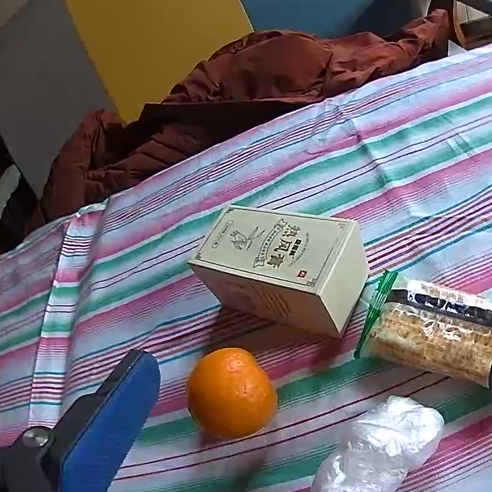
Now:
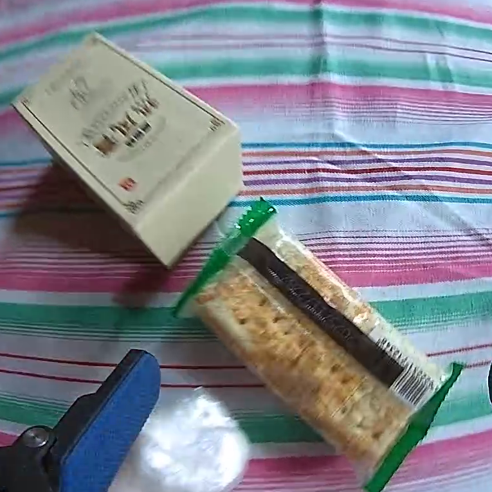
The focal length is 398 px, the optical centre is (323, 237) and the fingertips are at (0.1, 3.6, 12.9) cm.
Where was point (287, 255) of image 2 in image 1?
[418, 288]
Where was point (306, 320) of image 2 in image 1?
[446, 318]
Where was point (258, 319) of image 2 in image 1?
[415, 329]
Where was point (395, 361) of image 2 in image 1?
out of view
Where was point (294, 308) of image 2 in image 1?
[435, 314]
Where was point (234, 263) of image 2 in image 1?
[385, 308]
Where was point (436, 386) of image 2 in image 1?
out of view
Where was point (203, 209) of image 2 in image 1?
[351, 286]
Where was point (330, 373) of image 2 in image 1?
[475, 341]
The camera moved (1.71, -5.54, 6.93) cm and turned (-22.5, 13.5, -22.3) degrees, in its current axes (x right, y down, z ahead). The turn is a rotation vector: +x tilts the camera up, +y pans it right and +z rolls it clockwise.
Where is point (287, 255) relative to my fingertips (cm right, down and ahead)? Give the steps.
Same point in image 1: (418, 288)
Lens distortion: small
With the camera's turn undone = (418, 288) rotated by (22.5, -13.5, 22.3) degrees = (329, 147)
Parallax in y = 147 - 255 = -108 px
Pixels from centre = 147 - 237 = -90 px
Depth = (focal length * move down - pixels from centre * move ahead) / parallax = (398 * (-5.54) - (-90) * 6.93) / (-108) = (-2204.92 - (-623.7)) / (-108) = -1581.22 / (-108) = 14.6 cm
Right of the camera = (x - centre x) * depth / focal length = (287 - 323) * 14.6 / 398 = -1.3 cm
Down from the camera = (y - centre y) * depth / focal length = (255 - 237) * 14.6 / 398 = 0.7 cm
Offset = (right, down, depth) - fingertips = (-1.3, 0.7, 14.6) - (0.1, 3.6, 12.9) = (-1.4, -2.9, 1.7) cm
If I closed now, would that point be between the fingertips? no
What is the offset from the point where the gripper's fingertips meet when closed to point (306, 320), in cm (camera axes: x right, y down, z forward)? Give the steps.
Same point in image 1: (446, 318)
Lens distortion: small
With the camera's turn undone = (446, 318) rotated by (22.5, -13.5, 22.3) degrees = (341, 184)
Parallax in y = 184 - 320 = -136 px
Pixels from centre = 184 - 237 = -53 px
Depth = (focal length * move down - pixels from centre * move ahead) / parallax = (398 * (-5.54) - (-53) * 6.93) / (-136) = (-2204.92 - (-367.29)) / (-136) = -1837.63 / (-136) = 13.5 cm
Right of the camera = (x - centre x) * depth / focal length = (306 - 323) * 13.5 / 398 = -0.6 cm
Down from the camera = (y - centre y) * depth / focal length = (320 - 237) * 13.5 / 398 = 2.8 cm
Offset = (right, down, depth) - fingertips = (-0.6, 2.8, 13.5) - (0.1, 3.6, 12.9) = (-0.7, -0.8, 0.6) cm
If I closed now, would that point be between the fingertips? maybe
